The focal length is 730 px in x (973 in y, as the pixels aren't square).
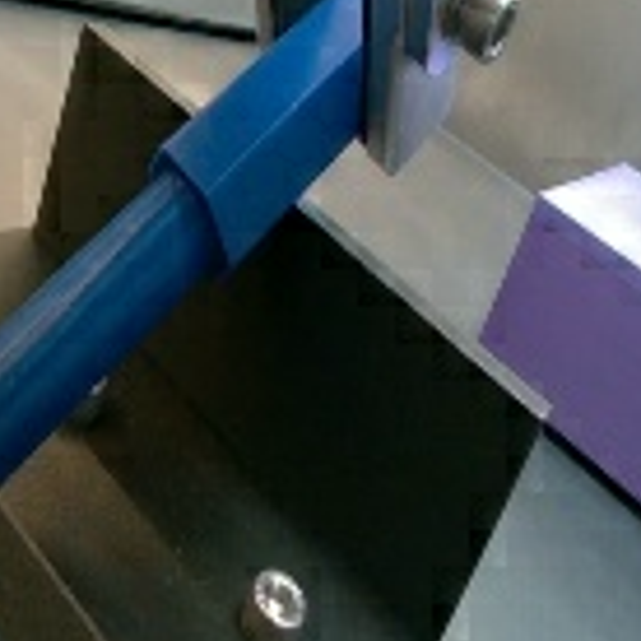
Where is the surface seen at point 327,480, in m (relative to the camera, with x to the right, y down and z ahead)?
(0.001, 0.023, 0.145)

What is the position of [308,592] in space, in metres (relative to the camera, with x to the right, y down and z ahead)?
(-0.002, 0.037, 0.136)

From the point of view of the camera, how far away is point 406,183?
15.83 inches

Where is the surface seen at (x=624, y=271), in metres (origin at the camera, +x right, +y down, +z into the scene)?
(0.096, -0.012, 0.231)

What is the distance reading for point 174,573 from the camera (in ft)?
0.409

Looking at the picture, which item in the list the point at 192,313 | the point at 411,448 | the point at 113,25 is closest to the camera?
the point at 411,448

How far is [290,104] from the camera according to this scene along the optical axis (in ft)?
0.418

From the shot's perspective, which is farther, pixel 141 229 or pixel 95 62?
pixel 95 62

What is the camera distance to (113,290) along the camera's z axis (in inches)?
4.53

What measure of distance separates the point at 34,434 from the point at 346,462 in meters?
0.058

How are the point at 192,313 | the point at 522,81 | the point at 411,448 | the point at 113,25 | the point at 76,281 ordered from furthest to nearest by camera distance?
the point at 522,81 → the point at 113,25 → the point at 192,313 → the point at 411,448 → the point at 76,281

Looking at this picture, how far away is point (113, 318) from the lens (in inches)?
4.54

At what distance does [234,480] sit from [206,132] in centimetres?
5.4

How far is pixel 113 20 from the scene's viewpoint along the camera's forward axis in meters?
0.366

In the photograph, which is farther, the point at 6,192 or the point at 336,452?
the point at 6,192

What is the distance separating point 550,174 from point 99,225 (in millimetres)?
421

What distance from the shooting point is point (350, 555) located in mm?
144

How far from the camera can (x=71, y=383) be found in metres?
0.115

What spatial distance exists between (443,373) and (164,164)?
0.056 m

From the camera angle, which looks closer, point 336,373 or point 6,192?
point 336,373

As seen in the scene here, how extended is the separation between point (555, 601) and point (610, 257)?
0.292 feet

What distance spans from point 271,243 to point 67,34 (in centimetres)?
21.8

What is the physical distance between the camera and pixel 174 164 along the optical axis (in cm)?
12.0
